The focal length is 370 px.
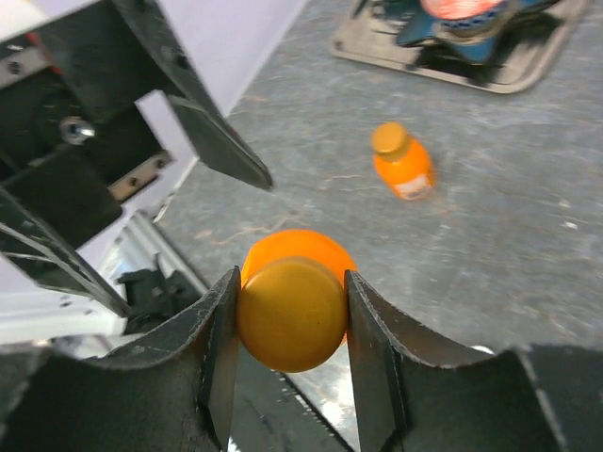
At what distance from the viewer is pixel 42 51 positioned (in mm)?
175

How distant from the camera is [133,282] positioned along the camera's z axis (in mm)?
504

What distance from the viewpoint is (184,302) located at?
59.2 cm

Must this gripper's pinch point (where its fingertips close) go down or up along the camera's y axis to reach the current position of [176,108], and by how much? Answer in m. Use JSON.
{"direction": "up", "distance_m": 0.088}

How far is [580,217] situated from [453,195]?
134 mm

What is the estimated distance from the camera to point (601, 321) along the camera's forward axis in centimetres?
35.8

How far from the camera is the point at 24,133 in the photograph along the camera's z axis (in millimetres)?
187

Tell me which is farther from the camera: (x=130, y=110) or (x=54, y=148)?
(x=130, y=110)

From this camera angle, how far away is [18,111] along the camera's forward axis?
0.182 meters

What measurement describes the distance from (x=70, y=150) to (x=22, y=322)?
13.20 inches

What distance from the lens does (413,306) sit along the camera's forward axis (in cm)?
45.1

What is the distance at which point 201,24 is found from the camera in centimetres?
69.4

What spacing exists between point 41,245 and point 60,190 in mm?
51

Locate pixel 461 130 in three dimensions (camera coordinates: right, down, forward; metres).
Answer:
(0.216, -0.129, 0.491)

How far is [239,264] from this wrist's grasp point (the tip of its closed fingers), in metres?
0.470

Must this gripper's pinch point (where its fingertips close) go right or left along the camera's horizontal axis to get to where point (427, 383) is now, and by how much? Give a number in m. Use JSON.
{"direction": "right", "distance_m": 0.021}

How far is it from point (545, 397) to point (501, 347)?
41.7 centimetres

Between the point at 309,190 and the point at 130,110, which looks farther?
the point at 309,190

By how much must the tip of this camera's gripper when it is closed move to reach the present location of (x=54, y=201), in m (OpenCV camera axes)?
(-0.128, -0.034, 0.045)

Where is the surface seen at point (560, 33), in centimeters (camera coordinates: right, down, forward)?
(32.6, -24.2, 45.7)

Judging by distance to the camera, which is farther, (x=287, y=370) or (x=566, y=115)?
(x=566, y=115)

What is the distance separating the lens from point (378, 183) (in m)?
0.528

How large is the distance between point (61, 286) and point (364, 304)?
0.515 feet

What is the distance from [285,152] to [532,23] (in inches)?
15.51

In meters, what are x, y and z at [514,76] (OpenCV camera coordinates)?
(0.280, -0.196, 0.475)

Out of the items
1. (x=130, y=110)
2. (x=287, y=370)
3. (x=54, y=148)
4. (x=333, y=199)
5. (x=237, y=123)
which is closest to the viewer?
(x=287, y=370)

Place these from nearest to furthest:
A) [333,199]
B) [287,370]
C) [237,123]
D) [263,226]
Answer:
[287,370] → [333,199] → [263,226] → [237,123]
